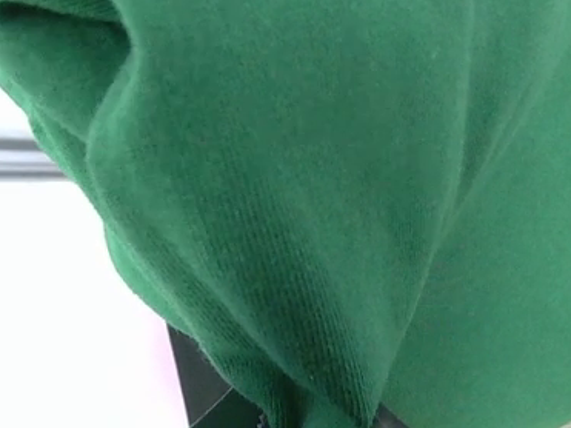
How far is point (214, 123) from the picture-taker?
0.250 ft

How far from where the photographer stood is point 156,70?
0.244ft

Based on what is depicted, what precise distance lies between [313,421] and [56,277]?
0.38 m

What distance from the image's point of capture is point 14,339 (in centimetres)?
39.7

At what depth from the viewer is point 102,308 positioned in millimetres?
447

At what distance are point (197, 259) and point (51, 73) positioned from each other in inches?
1.31

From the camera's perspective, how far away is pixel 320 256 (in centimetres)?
8.2

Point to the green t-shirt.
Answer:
[440,160]

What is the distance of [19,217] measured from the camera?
0.43m

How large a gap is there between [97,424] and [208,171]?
385 mm

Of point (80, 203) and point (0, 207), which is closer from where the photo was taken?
point (0, 207)

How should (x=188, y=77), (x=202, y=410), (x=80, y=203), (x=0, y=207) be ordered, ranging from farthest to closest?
(x=80, y=203) → (x=0, y=207) → (x=202, y=410) → (x=188, y=77)

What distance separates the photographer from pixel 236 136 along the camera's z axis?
7.7 centimetres

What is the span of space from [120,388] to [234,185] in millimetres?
393

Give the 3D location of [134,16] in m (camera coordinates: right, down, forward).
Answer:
(-0.018, -0.023, 0.075)

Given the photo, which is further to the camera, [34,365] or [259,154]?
[34,365]

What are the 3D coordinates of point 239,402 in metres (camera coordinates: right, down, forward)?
(-0.008, 0.031, 0.097)

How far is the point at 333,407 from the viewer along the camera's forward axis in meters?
0.09
